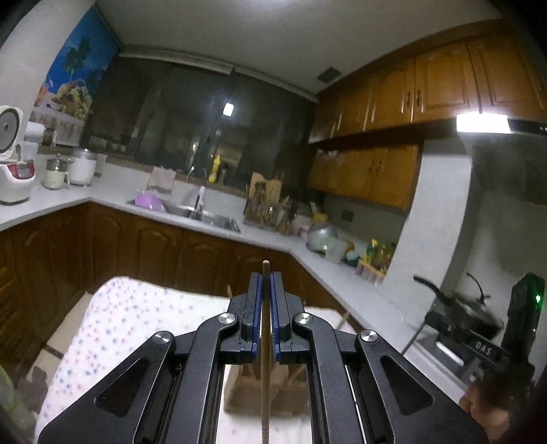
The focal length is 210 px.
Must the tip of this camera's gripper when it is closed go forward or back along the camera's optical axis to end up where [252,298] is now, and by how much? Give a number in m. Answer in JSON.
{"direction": "back", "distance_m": 0.039}

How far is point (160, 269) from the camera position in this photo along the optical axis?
1.242 meters

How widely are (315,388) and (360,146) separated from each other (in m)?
1.584

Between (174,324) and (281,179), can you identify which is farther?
(281,179)

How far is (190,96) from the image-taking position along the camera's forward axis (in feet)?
5.510

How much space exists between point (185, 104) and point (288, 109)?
1.025 m

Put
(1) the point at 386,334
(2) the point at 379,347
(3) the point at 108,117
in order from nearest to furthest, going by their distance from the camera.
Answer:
(2) the point at 379,347 < (1) the point at 386,334 < (3) the point at 108,117

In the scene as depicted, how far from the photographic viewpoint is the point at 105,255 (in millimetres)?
1124

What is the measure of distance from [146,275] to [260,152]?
146.3 centimetres

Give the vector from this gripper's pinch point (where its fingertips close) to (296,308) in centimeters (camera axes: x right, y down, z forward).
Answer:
(1.5, 0.2, -4.3)

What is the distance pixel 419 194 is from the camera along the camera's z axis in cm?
85.0

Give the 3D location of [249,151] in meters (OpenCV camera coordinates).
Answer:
(-0.132, -0.688, 1.912)

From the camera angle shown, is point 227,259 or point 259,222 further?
point 259,222

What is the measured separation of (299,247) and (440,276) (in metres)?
1.018

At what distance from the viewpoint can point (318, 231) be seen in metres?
1.466

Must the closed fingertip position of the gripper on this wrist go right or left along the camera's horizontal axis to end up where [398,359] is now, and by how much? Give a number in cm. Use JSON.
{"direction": "right", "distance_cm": 4.7}

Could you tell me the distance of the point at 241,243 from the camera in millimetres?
1343

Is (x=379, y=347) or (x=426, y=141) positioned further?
(x=426, y=141)

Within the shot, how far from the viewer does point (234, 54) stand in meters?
1.454

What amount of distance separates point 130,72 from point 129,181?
1218 millimetres

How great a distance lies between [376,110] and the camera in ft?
3.406

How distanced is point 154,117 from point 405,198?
210.6cm

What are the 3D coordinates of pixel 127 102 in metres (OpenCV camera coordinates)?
(-1.346, -1.209, 1.506)

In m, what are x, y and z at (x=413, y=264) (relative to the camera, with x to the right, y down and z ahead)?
(0.714, 0.192, 0.810)

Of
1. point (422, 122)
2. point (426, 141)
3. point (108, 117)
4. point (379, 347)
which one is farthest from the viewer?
point (108, 117)

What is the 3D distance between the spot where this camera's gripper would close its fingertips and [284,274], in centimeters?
131.7

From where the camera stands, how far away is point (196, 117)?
173.9 centimetres
